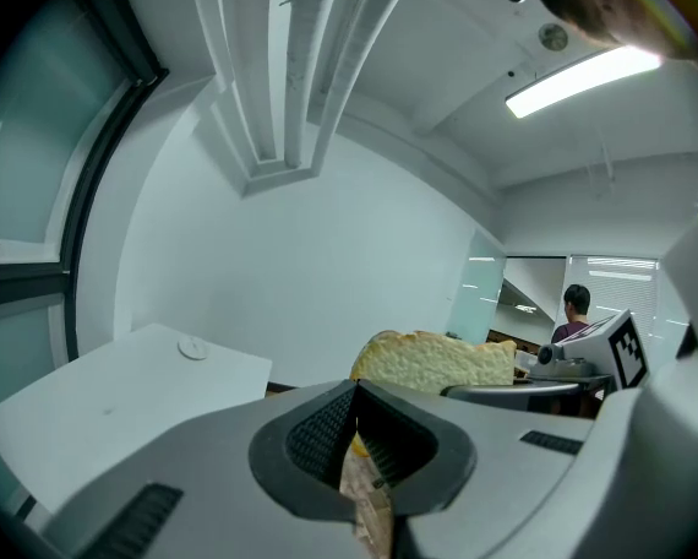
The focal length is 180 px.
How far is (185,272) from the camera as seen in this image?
86.6 cm

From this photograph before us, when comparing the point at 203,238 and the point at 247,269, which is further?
the point at 247,269

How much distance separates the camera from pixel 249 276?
1380 millimetres

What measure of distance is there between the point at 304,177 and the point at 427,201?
50.07 inches

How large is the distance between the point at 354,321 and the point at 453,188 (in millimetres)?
2017

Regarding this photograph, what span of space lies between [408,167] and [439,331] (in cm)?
188.5

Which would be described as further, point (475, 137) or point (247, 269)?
point (475, 137)

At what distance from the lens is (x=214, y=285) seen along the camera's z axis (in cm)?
129.6

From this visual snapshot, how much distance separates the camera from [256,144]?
1.160 metres

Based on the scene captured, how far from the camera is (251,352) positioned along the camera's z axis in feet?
4.636

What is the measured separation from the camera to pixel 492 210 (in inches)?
87.15

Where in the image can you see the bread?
(431, 363)

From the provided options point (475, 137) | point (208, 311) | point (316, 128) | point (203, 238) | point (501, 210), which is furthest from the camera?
point (501, 210)

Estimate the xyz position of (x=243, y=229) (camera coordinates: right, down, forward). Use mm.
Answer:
(-845, -401, 1347)

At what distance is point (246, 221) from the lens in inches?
53.22

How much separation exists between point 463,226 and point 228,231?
2.428 meters

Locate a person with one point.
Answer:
(576, 311)

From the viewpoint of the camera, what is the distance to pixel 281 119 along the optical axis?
0.985m

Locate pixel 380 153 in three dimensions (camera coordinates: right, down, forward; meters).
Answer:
(0.307, -1.267, 1.651)
